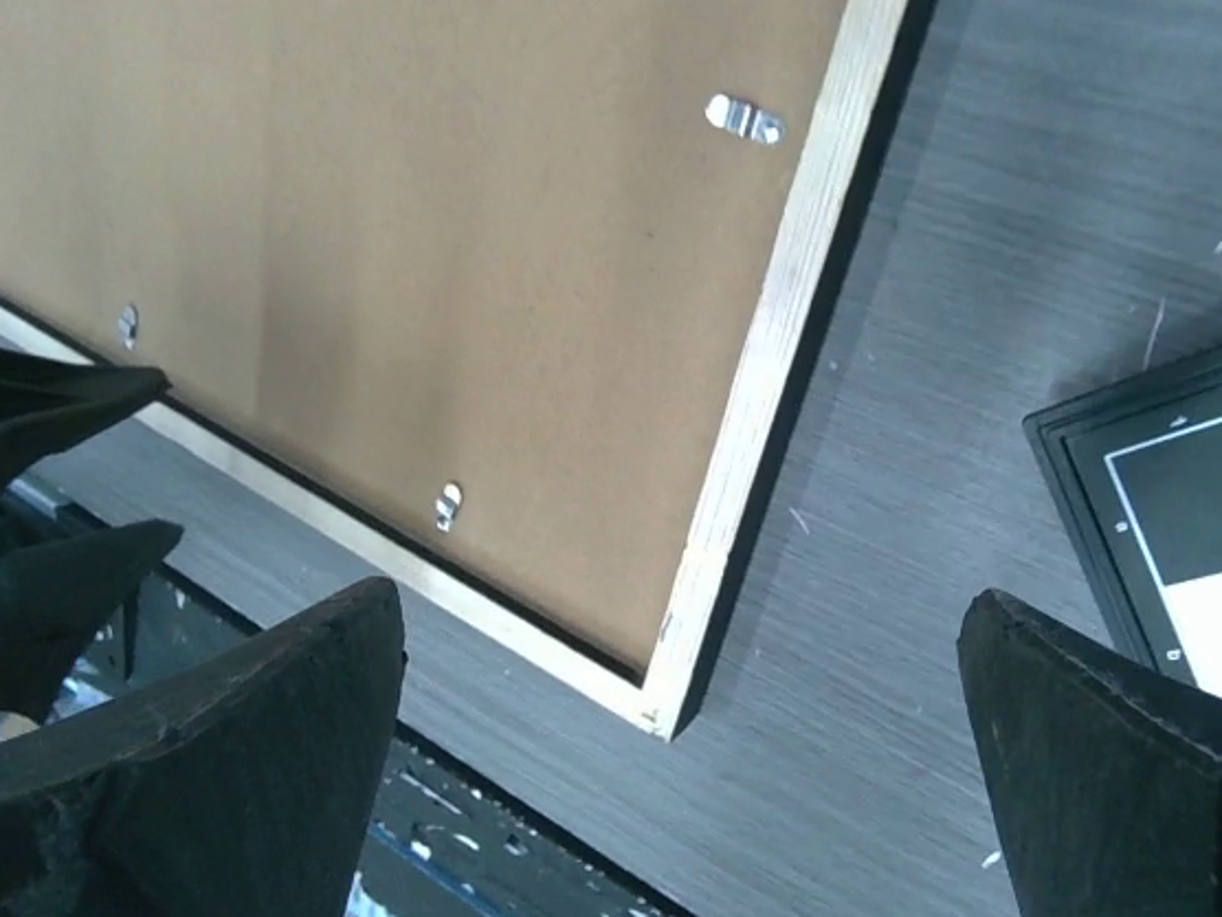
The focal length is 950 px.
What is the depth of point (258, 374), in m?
0.387
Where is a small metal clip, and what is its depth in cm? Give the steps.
Pixel: (759, 126)
Endpoints: (708, 103), (784, 137)
Apparent span = √((784 - 708)² + (137 - 103)²) = 83 px
True span ≈ 2.3 cm
Depth = focal length · true span / apparent span = 950 · 2.3 / 83 = 26.3 cm
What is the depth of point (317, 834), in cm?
11.6
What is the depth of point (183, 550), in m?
0.469
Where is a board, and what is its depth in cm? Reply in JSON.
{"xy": [370, 183], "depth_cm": 32.7}
